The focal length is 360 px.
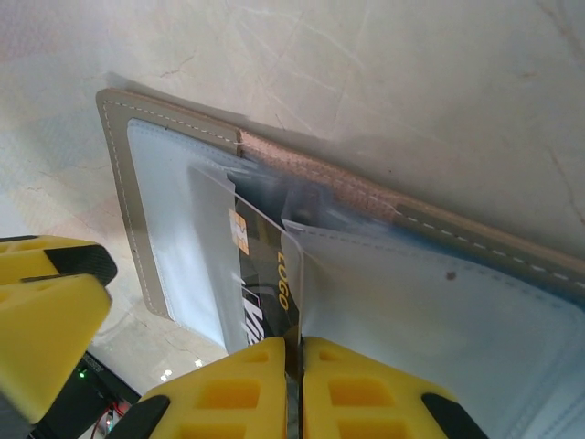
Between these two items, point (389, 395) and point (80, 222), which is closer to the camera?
point (389, 395)

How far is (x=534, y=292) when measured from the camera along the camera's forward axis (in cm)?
6.7

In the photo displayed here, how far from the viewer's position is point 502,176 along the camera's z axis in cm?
6.2

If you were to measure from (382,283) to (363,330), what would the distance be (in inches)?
0.71

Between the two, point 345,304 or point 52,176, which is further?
point 52,176

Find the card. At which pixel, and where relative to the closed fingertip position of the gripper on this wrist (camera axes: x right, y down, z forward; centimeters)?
(260,284), offset (-0.9, -1.7, 0.9)

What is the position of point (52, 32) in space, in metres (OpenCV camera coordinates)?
(-0.081, -0.065, 0.122)

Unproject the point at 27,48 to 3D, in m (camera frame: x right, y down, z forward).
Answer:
(-0.101, -0.066, 0.137)

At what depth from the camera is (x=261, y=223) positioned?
91 millimetres

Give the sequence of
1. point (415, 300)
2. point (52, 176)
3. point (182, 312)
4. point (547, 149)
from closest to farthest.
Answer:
point (547, 149), point (415, 300), point (182, 312), point (52, 176)

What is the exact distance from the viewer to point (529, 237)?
0.210 ft

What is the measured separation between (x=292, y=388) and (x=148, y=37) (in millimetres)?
97

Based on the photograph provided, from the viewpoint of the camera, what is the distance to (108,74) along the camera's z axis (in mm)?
115

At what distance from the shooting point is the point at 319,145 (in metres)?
0.081

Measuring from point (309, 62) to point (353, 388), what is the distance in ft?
0.215

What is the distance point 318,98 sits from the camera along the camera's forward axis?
7.5 cm

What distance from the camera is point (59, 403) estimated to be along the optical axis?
370 millimetres

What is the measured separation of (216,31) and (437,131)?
5.4 centimetres
